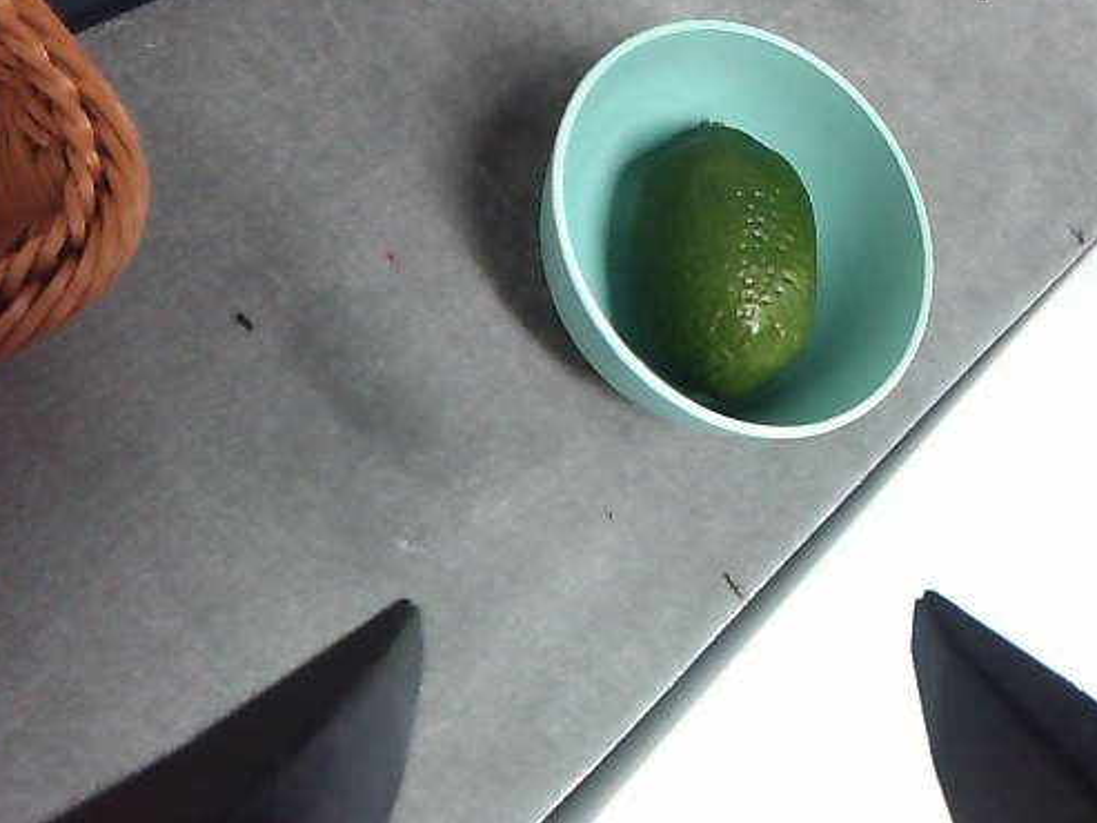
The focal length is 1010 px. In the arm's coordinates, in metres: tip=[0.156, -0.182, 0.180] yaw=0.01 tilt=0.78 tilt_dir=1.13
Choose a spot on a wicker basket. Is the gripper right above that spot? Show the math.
Wicker basket: pixel (43, 159)
Where the gripper would land: (429, 681)
Offset right in the picture ≈ -0.095 m
Offset up in the picture ≈ 0.097 m
Picture right, in the arm's axes = (cos(yaw), sin(yaw)) = (cos(0.01), sin(0.01)) = (1.000, 0.010)
Picture up, in the arm's axes = (-sin(yaw), cos(yaw)) = (-0.010, 1.000)
Move = offset right × picture right + offset up × picture up = -0.095 × (1.000, 0.010) + 0.097 × (-0.010, 1.000) = (-0.096, 0.096) m
New position = tip + move = (0.156, -0.182) + (-0.096, 0.096) = (0.060, -0.086) m
Length of the move = √((-0.096)² + 0.096²) = 0.136 m
Lined up (within 0.02 m)? 0.136 ≥ 0.02, so no
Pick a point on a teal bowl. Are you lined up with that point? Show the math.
Teal bowl: pixel (686, 74)
Where the gripper would land: (429, 681)
Offset right in the picture ≈ 0.057 m
Offset up in the picture ≈ 0.174 m
Picture right, in the arm's axes = (cos(yaw), sin(yaw)) = (cos(0.01), sin(0.01)) = (1.000, 0.010)
Picture up, in the arm's axes = (-sin(yaw), cos(yaw)) = (-0.010, 1.000)
Move = offset right × picture right + offset up × picture up = 0.057 × (1.000, 0.010) + 0.174 × (-0.010, 1.000) = (0.055, 0.175) m
New position = tip + move = (0.156, -0.182) + (0.055, 0.175) = (0.211, -0.007) m
Length of the move = √(0.055² + 0.175²) = 0.183 m
Lined up (within 0.02 m)? 0.183 ≥ 0.02, so no
